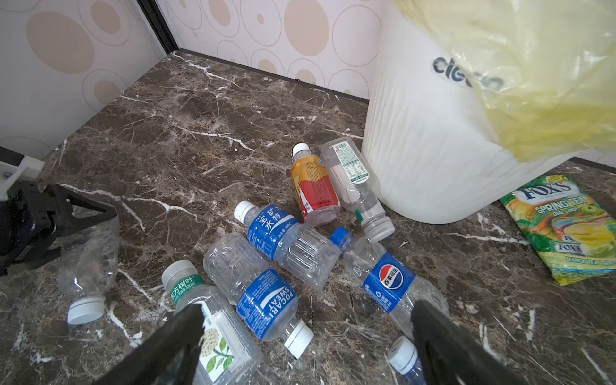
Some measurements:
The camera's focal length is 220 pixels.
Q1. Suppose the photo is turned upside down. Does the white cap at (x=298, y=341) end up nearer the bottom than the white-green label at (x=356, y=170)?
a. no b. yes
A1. a. no

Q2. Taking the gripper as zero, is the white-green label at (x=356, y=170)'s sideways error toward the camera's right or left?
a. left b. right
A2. b. right

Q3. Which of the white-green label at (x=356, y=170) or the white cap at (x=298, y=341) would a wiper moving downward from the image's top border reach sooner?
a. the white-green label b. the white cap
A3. a. the white-green label

